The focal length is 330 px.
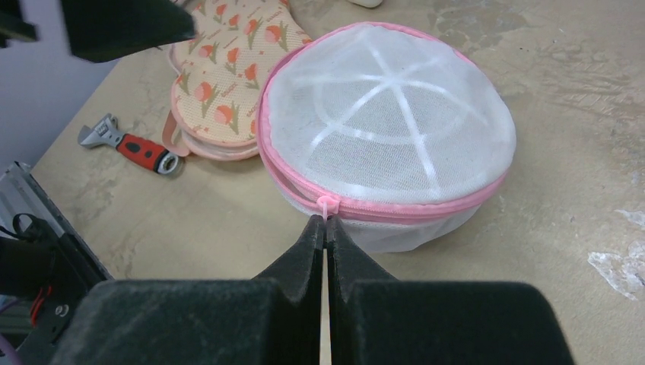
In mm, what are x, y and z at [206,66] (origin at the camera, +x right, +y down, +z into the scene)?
(-152, -151, 409)

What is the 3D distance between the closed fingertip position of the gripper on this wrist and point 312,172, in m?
0.02

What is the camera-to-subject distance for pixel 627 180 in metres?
0.23

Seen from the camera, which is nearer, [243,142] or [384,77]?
[384,77]

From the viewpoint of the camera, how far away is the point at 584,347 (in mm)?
199

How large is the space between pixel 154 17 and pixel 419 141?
162mm

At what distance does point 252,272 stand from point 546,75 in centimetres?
31.2

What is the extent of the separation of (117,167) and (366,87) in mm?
433

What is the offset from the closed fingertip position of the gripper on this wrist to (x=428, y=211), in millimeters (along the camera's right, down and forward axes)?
(47, -4, 1)

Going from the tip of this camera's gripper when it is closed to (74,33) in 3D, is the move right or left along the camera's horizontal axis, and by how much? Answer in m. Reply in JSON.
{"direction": "left", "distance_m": 0.145}

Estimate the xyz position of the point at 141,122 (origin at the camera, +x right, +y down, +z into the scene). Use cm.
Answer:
(-27.7, -9.8, 48.6)

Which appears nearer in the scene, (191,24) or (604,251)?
(191,24)

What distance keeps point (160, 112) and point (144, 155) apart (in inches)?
3.29

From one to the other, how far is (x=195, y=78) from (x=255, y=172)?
14.9cm

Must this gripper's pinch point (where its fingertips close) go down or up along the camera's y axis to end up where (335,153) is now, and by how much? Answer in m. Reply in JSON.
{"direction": "up", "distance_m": 0.032}

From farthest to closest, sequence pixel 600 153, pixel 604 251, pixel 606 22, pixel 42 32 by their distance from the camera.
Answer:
pixel 42 32 > pixel 606 22 > pixel 600 153 > pixel 604 251

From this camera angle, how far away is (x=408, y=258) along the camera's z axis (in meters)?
0.26

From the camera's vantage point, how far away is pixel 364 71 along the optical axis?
180 millimetres

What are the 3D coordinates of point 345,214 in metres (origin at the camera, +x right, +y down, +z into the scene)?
(0.008, 0.012, 0.148)

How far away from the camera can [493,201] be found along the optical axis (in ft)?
0.83

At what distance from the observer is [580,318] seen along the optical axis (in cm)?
20.5

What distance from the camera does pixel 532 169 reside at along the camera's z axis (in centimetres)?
25.1

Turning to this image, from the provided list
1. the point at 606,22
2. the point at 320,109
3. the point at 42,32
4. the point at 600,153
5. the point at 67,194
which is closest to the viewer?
the point at 320,109

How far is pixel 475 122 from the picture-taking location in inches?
6.92

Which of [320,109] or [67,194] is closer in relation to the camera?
[320,109]

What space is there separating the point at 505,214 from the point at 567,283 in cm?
5.9

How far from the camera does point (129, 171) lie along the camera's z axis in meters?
0.45
